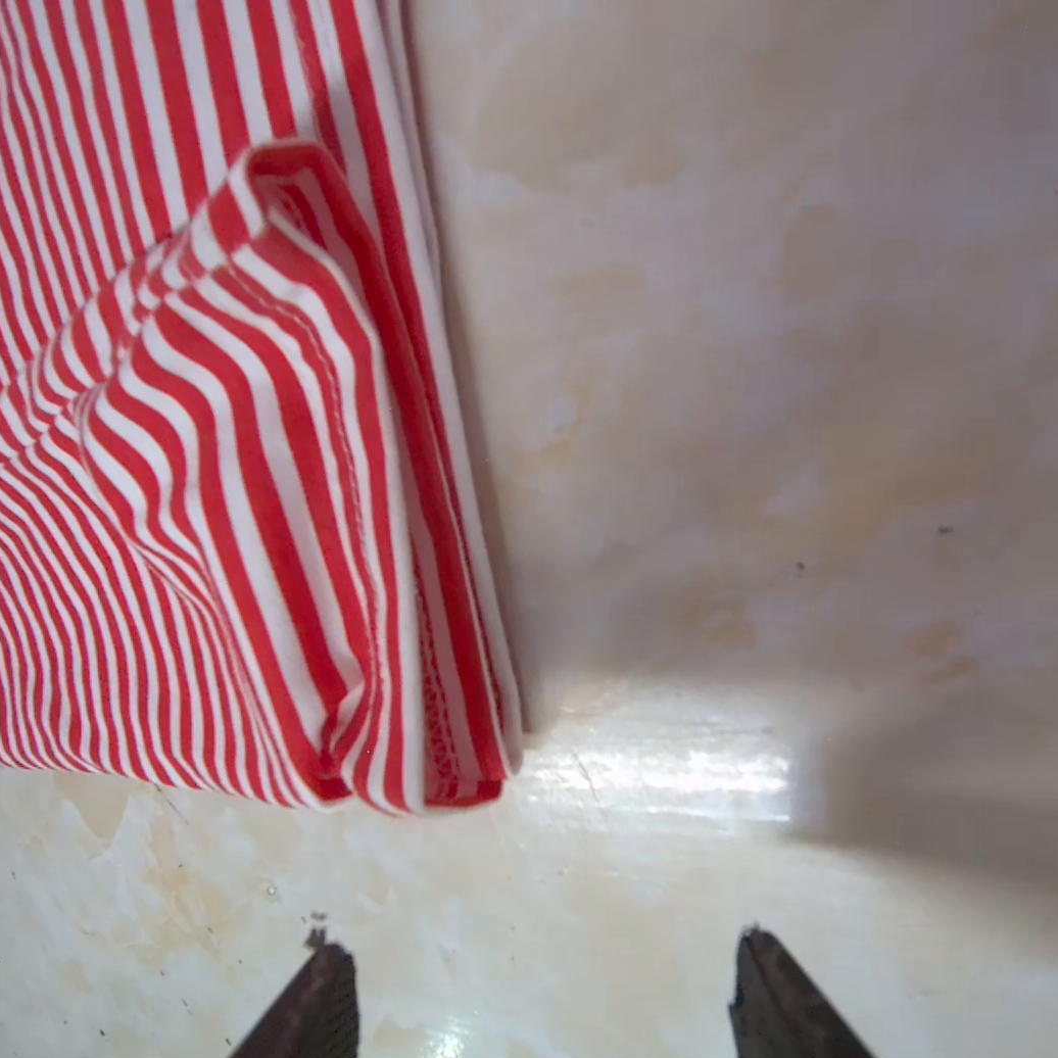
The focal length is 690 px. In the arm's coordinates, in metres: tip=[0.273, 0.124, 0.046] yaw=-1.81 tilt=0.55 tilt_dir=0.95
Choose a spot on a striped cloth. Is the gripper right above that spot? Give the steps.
Striped cloth: at (22, 380)
Going straight down, the gripper lands at: (636, 832)
Gap right in the picture ≈ -0.159 m
Gap up in the picture ≈ 0.074 m
Picture right, in the arm's axes = (cos(yaw), sin(yaw)) = (cos(-1.81), sin(-1.81)) = (-0.237, -0.972)
Picture up, in the arm's axes = (-sin(yaw), cos(yaw)) = (0.972, -0.237)
Move = gap right · picture right + gap up · picture up = -0.159 · (-0.237, -0.972) + 0.074 · (0.972, -0.237) = (0.110, 0.137) m
Target = tip + move = (0.273, 0.124) + (0.110, 0.137) = (0.383, 0.261) m
Length of the move = √(0.110² + 0.137²) = 0.176 m
Lined up (within 0.02 m)? 0.176 ≥ 0.02, so no
